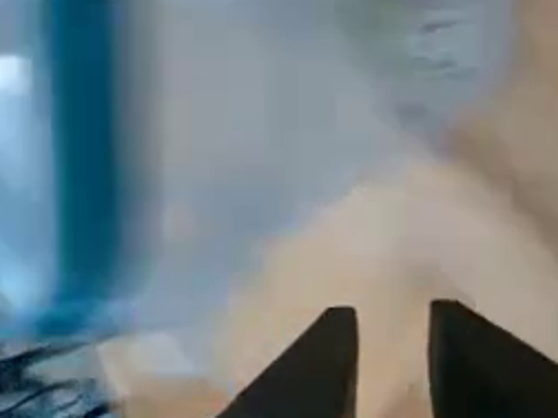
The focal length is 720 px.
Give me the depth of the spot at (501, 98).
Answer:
The depth is 128 mm.
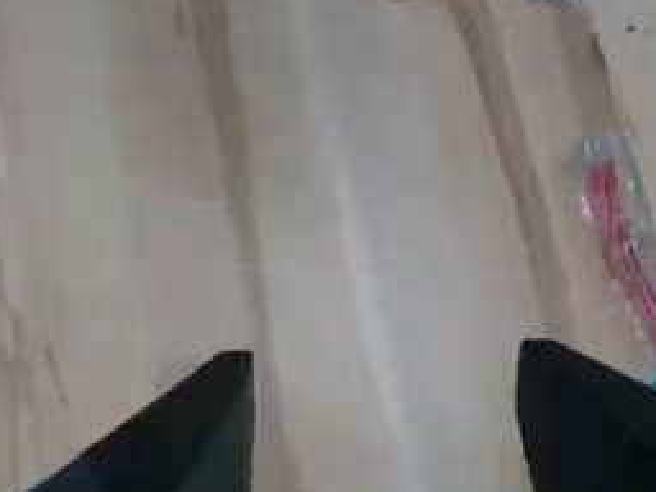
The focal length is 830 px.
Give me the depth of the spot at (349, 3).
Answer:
The depth is 371 mm.
